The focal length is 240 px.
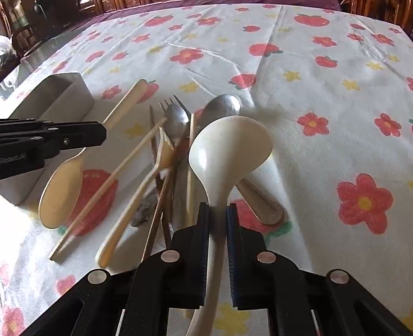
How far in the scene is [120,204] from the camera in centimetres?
21.0

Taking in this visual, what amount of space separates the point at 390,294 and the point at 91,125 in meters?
0.270

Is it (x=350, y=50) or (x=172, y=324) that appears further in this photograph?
(x=350, y=50)

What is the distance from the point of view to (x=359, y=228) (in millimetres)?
154

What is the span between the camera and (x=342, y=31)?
0.347 meters

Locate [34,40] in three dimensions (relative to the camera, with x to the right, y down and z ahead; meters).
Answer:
(-1.374, -0.960, 1.273)

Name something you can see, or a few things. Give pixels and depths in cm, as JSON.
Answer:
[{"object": "strawberry-print cloth", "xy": [353, 94], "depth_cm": 24.1}]

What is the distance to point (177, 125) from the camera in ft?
0.796

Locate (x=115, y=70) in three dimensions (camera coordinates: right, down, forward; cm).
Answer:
(-17.0, -17.7, 38.3)

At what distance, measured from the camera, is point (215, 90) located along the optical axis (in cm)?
28.6

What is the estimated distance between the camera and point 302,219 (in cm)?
17.1

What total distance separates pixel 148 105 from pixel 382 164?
0.280 m

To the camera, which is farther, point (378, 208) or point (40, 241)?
point (40, 241)

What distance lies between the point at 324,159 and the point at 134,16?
0.712m

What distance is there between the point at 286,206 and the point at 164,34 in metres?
0.436

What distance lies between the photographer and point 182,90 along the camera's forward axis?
298 mm

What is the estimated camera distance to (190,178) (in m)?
0.208

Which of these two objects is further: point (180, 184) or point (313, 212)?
point (180, 184)
